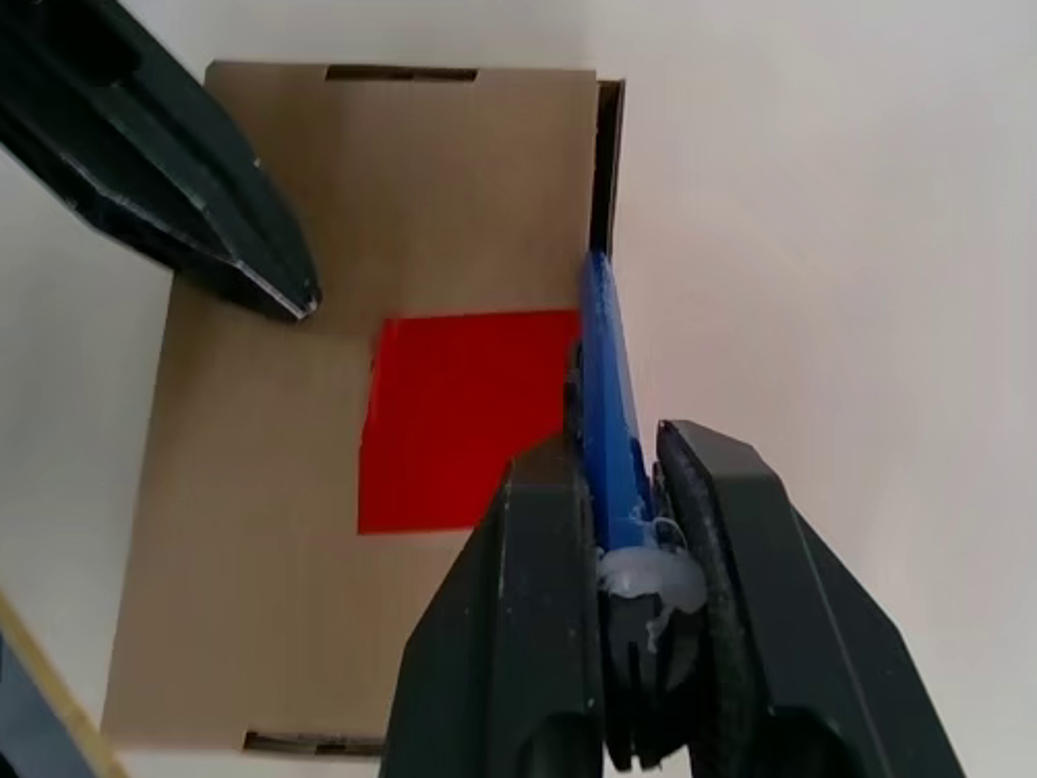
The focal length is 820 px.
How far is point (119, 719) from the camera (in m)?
0.131
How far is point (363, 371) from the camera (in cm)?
15.1
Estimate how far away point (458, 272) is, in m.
0.156
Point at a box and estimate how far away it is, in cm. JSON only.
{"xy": [446, 197], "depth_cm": 16.1}
